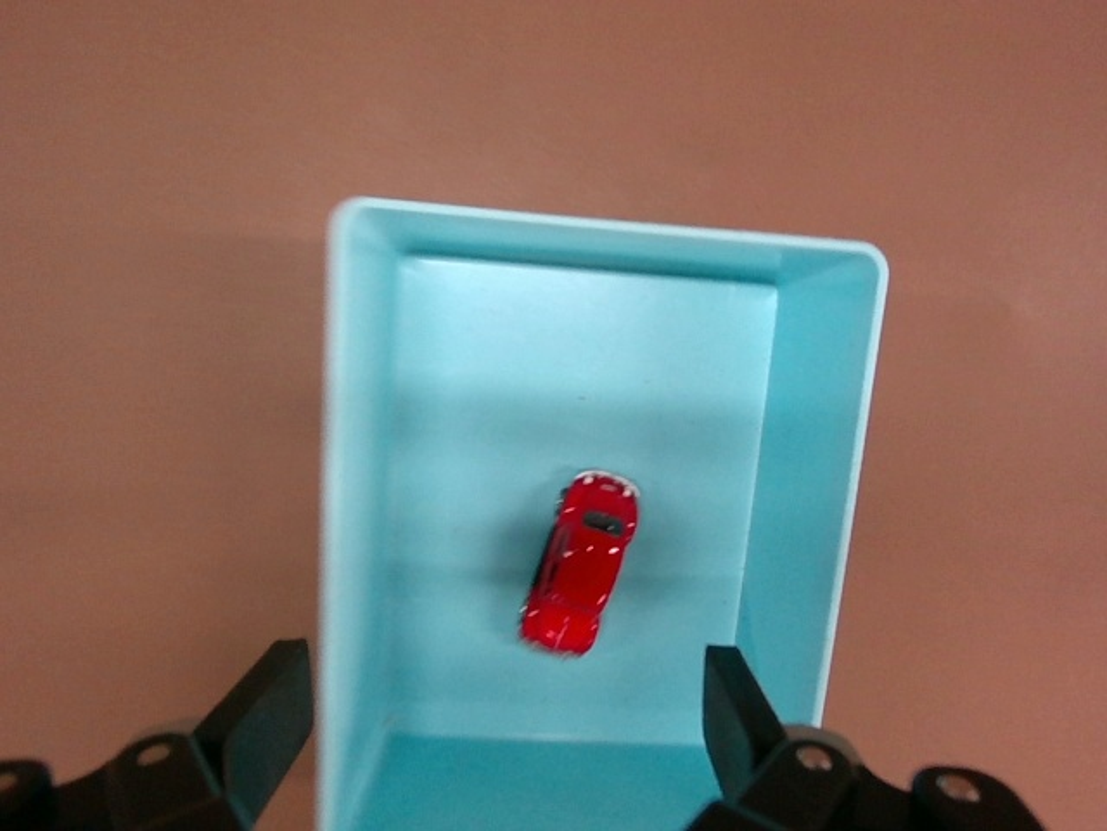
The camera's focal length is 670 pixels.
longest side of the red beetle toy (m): 0.106
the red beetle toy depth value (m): 0.354
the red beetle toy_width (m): 0.041
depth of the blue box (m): 0.301
